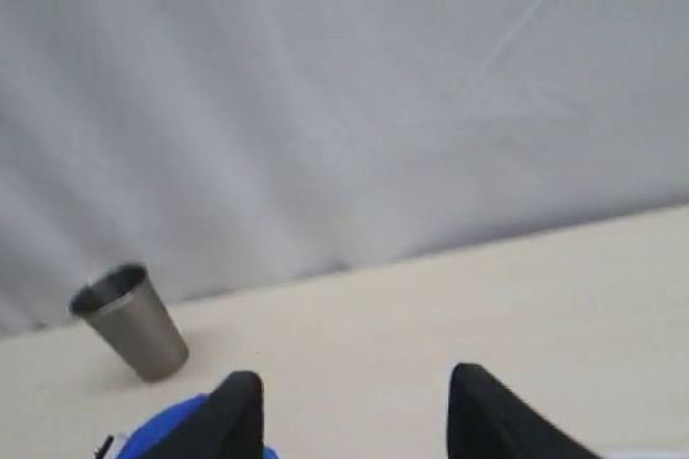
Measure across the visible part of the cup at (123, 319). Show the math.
Physical size ≈ 12.6 cm
Opposite edges: (101, 277), (155, 380)
Size in the image = √((155 - 101)² + (380 - 277)²) = 116 px
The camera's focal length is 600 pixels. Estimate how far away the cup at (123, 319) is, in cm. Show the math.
Distance = focal length × physical size / size in the image = 600 × 12.6 / 116 = 65.2 cm
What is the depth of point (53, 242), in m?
0.797
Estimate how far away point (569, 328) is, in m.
0.536
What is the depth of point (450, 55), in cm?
57.0
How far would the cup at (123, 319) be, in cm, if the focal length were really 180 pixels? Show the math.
Distance = focal length × physical size / size in the image = 180 × 12.6 / 116 = 19.6 cm
